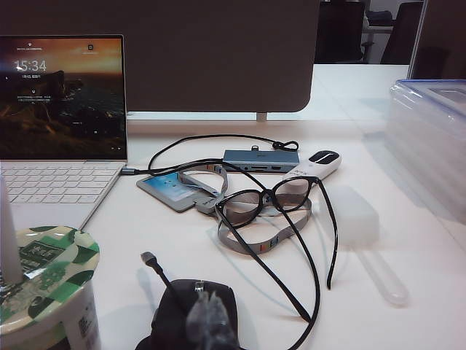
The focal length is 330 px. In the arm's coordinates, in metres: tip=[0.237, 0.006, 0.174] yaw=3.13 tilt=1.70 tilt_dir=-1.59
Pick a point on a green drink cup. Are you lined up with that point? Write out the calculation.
Green drink cup: at (44, 292)
Going straight down, the gripper lands: below the image
Gap right in the image ~ -0.101 m
Gap up in the image ~ 0.064 m
Image right, in the arm's axes = (cos(yaw), sin(yaw)) = (cos(3.13), sin(3.13)) = (-1.000, 0.012)
Image up, in the arm's axes = (-sin(yaw), cos(yaw)) = (-0.012, -1.000)
Move = gap right * image right + gap up * image up = -0.101 * (-1.000, 0.012) + 0.064 * (-0.012, -1.000) = (0.100, -0.065) m
New position = tip + move = (0.237, 0.006) + (0.100, -0.065) = (0.337, -0.059) m
Distance to move = sqrt(0.100**2 + (-0.065)**2) = 0.119 m
Lined up (within 0.02 m)? 0.119 >= 0.02, so no
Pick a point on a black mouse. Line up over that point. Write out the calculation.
Black mouse: at (175, 321)
Going straight down, the gripper lands: below the image
Gap right in the image ~ -0.040 m
Gap up in the image ~ 0.091 m
Image right, in the arm's axes = (cos(yaw), sin(yaw)) = (cos(3.13), sin(3.13)) = (-1.000, 0.012)
Image up, in the arm's axes = (-sin(yaw), cos(yaw)) = (-0.012, -1.000)
Move = gap right * image right + gap up * image up = -0.040 * (-1.000, 0.012) + 0.091 * (-0.012, -1.000) = (0.039, -0.091) m
New position = tip + move = (0.237, 0.006) + (0.039, -0.091) = (0.276, -0.085) m
Distance to move = sqrt(0.039**2 + (-0.091)**2) = 0.099 m
Already lined up (within 0.02 m)? 0.099 >= 0.02, so no
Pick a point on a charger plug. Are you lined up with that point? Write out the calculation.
Charger plug: at (147, 257)
Going straight down, the gripper lands: below the image
Gap right in the image ~ -0.079 m
Gap up in the image ~ 0.160 m
Image right, in the arm's axes = (cos(yaw), sin(yaw)) = (cos(3.13), sin(3.13)) = (-1.000, 0.012)
Image up, in the arm's axes = (-sin(yaw), cos(yaw)) = (-0.012, -1.000)
Move = gap right * image right + gap up * image up = -0.079 * (-1.000, 0.012) + 0.160 * (-0.012, -1.000) = (0.077, -0.161) m
New position = tip + move = (0.237, 0.006) + (0.077, -0.161) = (0.314, -0.155) m
Distance to move = sqrt(0.077**2 + (-0.161)**2) = 0.178 m
Lined up (within 0.02 m)? 0.178 >= 0.02, so no
